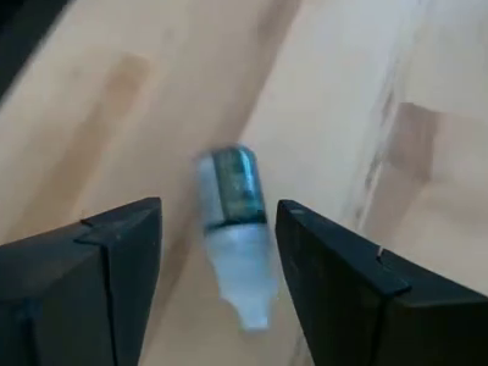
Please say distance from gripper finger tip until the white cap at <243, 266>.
0.015 metres
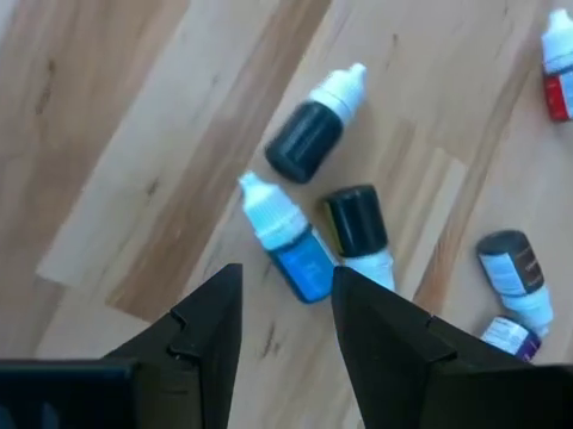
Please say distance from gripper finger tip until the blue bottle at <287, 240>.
0.022 metres
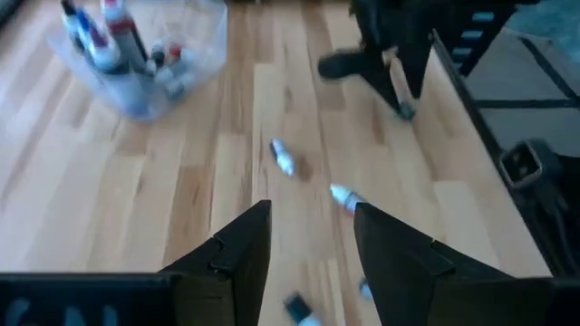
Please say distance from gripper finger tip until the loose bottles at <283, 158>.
0.253 metres
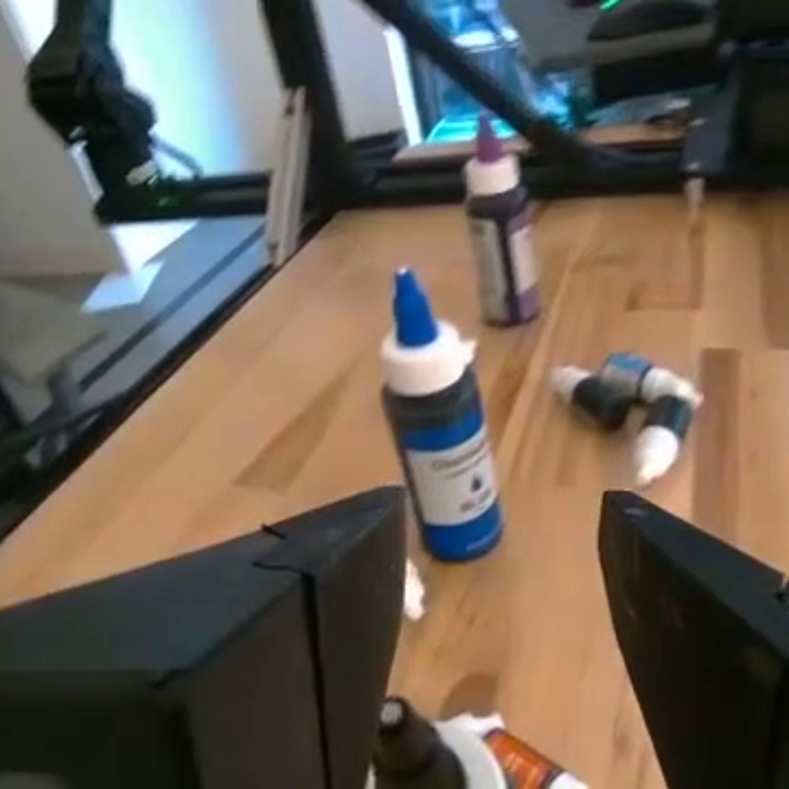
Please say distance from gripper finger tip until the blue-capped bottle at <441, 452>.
0.138 metres
